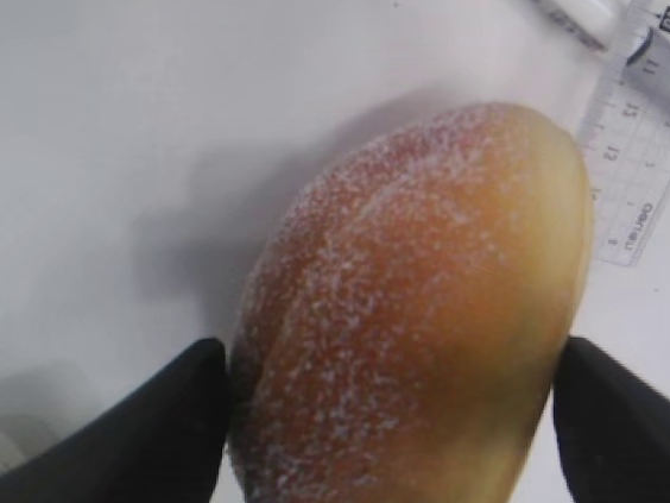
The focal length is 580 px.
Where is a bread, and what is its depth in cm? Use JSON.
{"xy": [412, 293], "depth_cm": 9.1}
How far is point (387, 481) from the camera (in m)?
0.094
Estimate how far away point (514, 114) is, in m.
0.107
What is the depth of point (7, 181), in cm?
12.4
